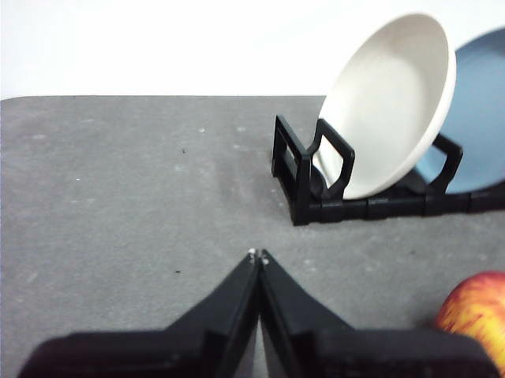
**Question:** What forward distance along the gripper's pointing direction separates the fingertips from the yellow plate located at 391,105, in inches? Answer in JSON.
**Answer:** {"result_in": 11.7}

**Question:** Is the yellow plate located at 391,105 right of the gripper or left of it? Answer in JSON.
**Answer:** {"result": "right"}

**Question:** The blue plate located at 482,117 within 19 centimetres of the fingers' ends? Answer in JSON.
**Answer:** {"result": false}

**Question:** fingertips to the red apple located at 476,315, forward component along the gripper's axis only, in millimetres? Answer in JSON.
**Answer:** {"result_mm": 51}

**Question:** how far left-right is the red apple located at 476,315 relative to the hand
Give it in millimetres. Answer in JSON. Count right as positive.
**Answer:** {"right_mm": 116}

